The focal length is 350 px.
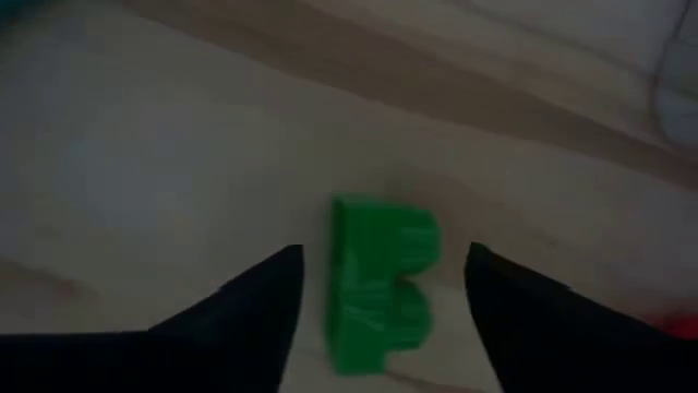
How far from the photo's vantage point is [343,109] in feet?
0.48

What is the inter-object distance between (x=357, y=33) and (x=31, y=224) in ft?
0.51

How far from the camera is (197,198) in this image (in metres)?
0.15

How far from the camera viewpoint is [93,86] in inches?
5.43

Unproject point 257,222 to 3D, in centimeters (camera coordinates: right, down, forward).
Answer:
(-4.0, 1.0, 15.0)

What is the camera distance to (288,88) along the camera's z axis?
0.14m

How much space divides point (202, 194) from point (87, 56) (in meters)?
0.07

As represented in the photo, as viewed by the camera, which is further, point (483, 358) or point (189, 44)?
point (483, 358)

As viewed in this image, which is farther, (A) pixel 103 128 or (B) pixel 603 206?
(B) pixel 603 206

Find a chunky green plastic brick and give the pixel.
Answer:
(375, 277)

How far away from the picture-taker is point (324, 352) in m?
0.16

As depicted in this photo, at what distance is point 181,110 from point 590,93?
175 millimetres

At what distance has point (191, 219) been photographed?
148mm

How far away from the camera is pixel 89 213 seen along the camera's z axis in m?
0.14

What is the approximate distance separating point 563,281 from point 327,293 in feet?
0.36

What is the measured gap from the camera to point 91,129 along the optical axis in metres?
0.14

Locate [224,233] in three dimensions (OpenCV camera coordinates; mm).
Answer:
(-54, 15, 149)
